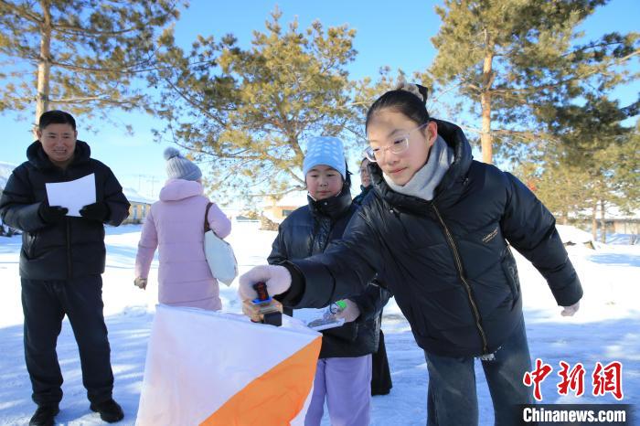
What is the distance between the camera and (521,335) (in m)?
1.63

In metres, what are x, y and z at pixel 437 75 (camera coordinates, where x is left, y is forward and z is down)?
(-3.53, 12.13, -4.13)

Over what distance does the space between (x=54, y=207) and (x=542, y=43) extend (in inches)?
482

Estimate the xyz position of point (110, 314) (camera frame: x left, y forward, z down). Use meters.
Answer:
(2.69, 5.17, 1.30)

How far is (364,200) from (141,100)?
9.15m

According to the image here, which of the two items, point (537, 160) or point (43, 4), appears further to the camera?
point (537, 160)

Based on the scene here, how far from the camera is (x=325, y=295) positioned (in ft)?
4.57

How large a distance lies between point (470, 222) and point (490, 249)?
5.4 inches

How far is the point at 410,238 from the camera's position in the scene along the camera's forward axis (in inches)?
60.0

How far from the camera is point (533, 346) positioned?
3926 millimetres

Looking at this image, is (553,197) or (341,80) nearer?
(341,80)

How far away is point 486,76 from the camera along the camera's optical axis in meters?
12.1

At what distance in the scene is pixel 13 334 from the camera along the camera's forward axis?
14.0 feet

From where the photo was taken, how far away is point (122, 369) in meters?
3.32

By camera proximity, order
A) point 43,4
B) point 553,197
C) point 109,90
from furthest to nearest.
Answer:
1. point 553,197
2. point 109,90
3. point 43,4

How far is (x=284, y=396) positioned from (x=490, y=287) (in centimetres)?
85

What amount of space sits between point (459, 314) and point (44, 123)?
8.92 ft

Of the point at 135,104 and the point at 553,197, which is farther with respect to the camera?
the point at 553,197

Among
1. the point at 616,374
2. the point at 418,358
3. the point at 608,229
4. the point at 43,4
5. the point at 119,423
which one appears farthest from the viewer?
the point at 608,229

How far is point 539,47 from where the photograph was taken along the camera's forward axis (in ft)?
35.8

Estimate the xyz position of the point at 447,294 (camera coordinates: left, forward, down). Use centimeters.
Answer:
(-47, 149, 30)

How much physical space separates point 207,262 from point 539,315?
4.63 meters

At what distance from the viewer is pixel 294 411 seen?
1184 millimetres
